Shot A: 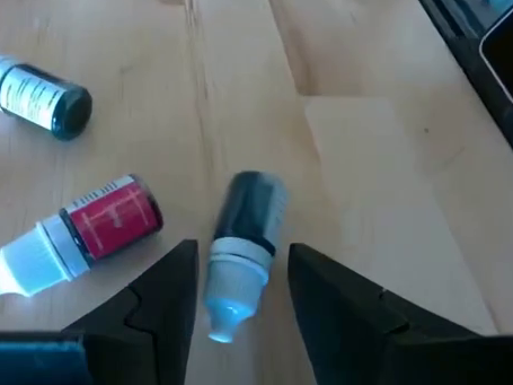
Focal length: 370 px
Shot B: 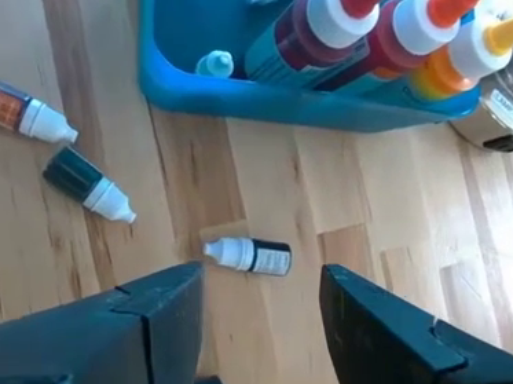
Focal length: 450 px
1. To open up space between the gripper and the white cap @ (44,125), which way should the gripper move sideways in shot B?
right
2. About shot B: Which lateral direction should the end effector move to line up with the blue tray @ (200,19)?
left
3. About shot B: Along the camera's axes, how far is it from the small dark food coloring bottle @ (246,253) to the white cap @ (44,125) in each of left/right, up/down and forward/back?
9.8 cm to the left; 6.4 cm up; 3.0 cm back
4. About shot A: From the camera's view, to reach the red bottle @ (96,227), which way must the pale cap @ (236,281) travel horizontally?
left
